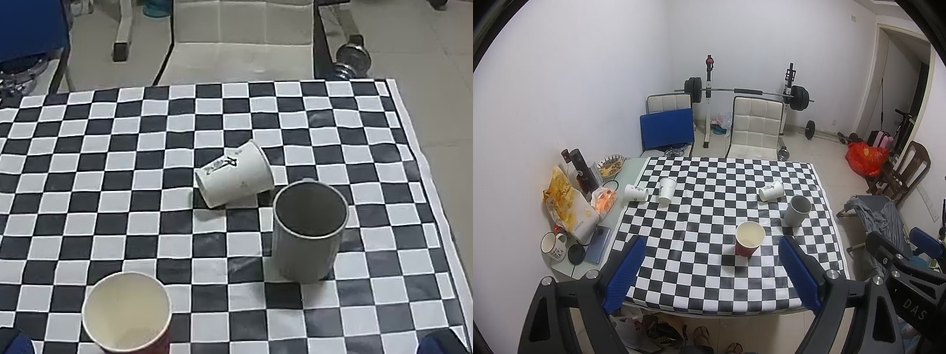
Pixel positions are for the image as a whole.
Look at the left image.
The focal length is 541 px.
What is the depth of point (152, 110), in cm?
88.0
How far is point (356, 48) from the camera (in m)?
2.130
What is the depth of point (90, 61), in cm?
224.6
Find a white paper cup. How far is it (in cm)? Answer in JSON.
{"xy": [232, 175], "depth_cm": 70.6}
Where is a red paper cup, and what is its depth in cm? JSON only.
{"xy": [128, 322], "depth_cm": 52.5}
